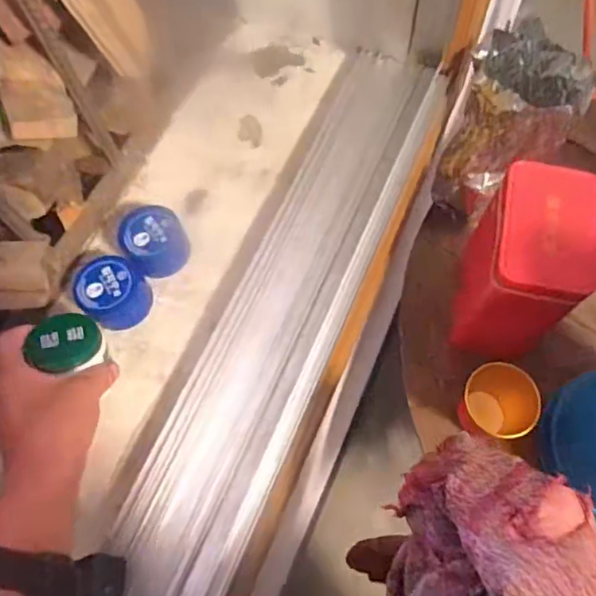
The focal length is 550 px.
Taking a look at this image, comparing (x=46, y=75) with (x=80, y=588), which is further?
(x=46, y=75)

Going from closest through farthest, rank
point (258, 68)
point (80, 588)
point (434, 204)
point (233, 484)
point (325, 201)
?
point (80, 588), point (233, 484), point (325, 201), point (258, 68), point (434, 204)

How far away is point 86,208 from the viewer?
0.600 meters

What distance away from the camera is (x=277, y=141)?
2.055 ft

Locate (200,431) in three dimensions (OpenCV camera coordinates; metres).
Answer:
(-0.082, 0.114, 0.475)

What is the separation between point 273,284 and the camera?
1.720ft

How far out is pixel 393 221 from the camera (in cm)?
62.8

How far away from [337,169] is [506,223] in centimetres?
17.9

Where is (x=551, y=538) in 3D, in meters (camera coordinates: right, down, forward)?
(0.146, 0.138, 0.308)

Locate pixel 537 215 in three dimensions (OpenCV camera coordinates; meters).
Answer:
(0.230, -0.079, 0.518)

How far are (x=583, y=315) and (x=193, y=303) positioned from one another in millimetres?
481

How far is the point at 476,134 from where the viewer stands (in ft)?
2.089

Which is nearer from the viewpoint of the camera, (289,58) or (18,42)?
(18,42)

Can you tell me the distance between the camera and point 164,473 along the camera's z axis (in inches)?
18.39

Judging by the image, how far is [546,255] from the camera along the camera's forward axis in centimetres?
50.7

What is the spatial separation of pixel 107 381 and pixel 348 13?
18.63 inches

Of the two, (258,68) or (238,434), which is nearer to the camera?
(238,434)

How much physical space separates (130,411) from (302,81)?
0.419m

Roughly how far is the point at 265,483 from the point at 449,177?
44.2 cm

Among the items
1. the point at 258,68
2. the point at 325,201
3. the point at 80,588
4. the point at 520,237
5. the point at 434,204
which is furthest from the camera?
the point at 434,204

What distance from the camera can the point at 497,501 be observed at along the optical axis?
327mm

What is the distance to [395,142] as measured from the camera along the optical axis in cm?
57.5

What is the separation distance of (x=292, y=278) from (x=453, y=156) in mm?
291
